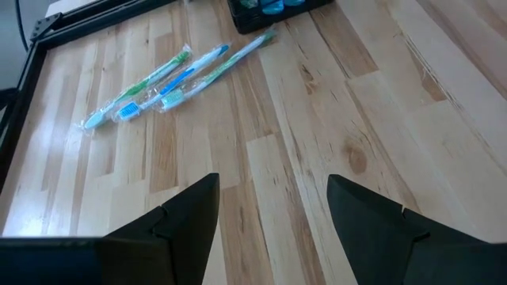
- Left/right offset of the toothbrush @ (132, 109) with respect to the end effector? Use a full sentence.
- Seen from the wrist camera, the toothbrush @ (132, 109) is offset from the fingertips by 18.3 centimeters left.
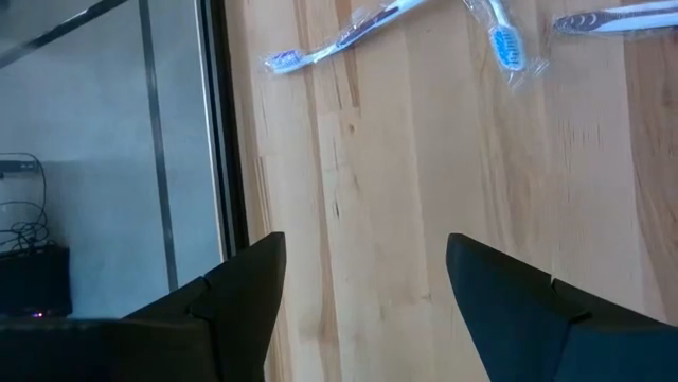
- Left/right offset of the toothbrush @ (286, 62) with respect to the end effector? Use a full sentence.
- Seen from the wrist camera, the toothbrush @ (286, 62) is offset from the fingertips by 6.0 centimeters left.
